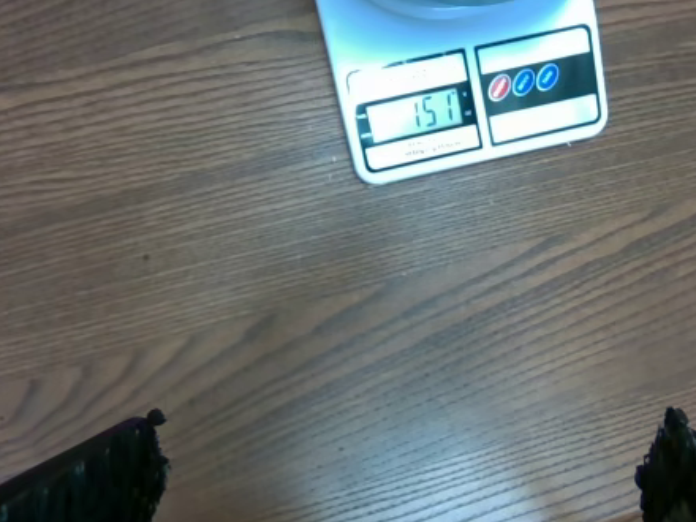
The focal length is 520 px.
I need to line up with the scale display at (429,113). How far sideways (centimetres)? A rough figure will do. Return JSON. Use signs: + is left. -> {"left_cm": -1}
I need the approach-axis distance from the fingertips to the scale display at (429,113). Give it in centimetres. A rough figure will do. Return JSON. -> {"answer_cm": 23}
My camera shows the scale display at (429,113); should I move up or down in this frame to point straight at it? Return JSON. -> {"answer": "up"}
